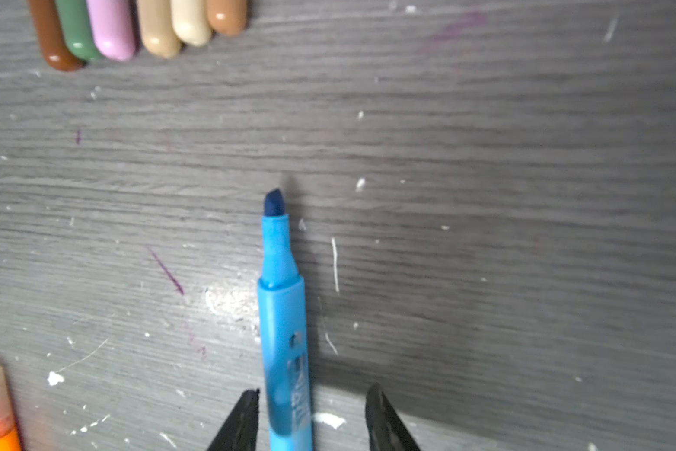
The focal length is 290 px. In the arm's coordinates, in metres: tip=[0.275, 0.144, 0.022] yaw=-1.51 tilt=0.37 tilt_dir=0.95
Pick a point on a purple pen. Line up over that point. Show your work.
Purple pen: pixel (109, 4)
Spot straight below the gripper: (315, 397)
Offset right in the picture ≈ -0.056 m
Offset up in the picture ≈ 0.112 m
Picture right, in the arm's axes = (cos(yaw), sin(yaw)) = (cos(-1.51), sin(-1.51)) = (0.061, -0.998)
Picture up, in the arm's axes = (-sin(yaw), cos(yaw)) = (0.998, 0.061)
Move = offset right · picture right + offset up · picture up = -0.056 · (0.061, -0.998) + 0.112 · (0.998, 0.061) = (0.108, 0.063) m
Goal = tip + move = (0.275, 0.144) + (0.108, 0.063) = (0.383, 0.207) m
Length of the move = √(0.108² + 0.063²) = 0.125 m
Lined up to begin with (within 0.02 m)? 0.125 ≥ 0.02, so no
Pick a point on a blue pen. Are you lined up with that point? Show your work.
Blue pen: pixel (282, 308)
Spot straight below the gripper: (315, 397)
Offset right in the picture ≈ -0.008 m
Offset up in the picture ≈ 0.033 m
Picture right, in the arm's axes = (cos(yaw), sin(yaw)) = (cos(-1.51), sin(-1.51)) = (0.061, -0.998)
Picture up, in the arm's axes = (-sin(yaw), cos(yaw)) = (0.998, 0.061)
Move = offset right · picture right + offset up · picture up = -0.008 · (0.061, -0.998) + 0.033 · (0.998, 0.061) = (0.032, 0.010) m
Goal = tip + move = (0.275, 0.144) + (0.032, 0.010) = (0.307, 0.154) m
Length of the move = √(0.032² + 0.010²) = 0.034 m
Lined up (within 0.02 m)? 0.034 ≥ 0.02, so no
